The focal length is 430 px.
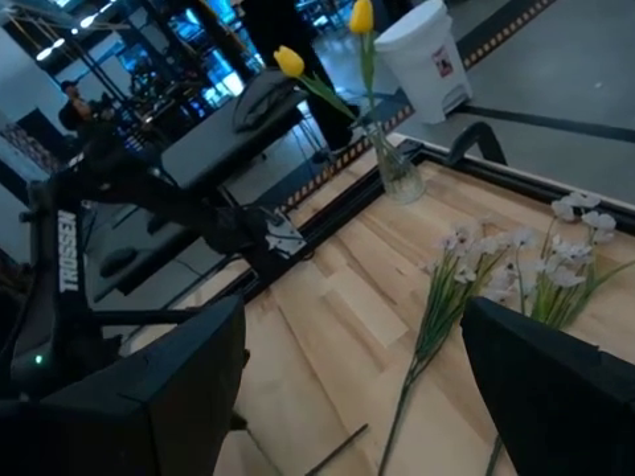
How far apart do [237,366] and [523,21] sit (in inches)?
145.56

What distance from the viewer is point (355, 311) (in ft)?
2.08

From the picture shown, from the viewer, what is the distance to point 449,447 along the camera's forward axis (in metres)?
0.42

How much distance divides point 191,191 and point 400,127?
2.15 m

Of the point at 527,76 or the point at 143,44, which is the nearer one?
the point at 527,76

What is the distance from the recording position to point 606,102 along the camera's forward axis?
6.516ft

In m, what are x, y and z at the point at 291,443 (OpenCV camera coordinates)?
(-0.032, 0.252, 0.524)

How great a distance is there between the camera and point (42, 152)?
4504mm

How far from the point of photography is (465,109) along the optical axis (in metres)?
2.67

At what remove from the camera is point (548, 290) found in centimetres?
45.2

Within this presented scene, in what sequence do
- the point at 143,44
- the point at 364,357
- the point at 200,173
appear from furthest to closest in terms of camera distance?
1. the point at 143,44
2. the point at 200,173
3. the point at 364,357

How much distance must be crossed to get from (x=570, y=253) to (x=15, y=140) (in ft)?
17.25

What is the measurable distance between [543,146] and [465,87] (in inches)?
33.03

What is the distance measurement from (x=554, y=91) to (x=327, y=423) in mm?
2382

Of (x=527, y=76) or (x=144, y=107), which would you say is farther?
(x=144, y=107)

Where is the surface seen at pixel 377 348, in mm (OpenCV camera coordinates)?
(78, 144, 559)

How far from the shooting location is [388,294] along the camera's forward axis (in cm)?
62.0

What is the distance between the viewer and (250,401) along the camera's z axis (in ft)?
2.02

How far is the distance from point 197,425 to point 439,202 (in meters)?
0.68

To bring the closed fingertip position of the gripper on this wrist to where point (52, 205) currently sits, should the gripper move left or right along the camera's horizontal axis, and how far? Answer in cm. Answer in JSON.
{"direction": "left", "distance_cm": 29.1}

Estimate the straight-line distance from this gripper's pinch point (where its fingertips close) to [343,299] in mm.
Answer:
564

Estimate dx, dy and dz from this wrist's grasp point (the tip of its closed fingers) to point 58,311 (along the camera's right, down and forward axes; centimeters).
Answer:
(-25.5, 5.0, 29.3)

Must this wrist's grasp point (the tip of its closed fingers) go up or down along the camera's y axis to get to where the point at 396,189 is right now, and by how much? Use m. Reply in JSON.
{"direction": "up", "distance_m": 0.104}

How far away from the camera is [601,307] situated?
1.423 feet

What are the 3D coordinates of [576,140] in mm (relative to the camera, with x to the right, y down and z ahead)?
(1160, -436, 1915)

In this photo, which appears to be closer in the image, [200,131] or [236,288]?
[236,288]

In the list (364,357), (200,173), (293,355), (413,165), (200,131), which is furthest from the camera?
(200,131)
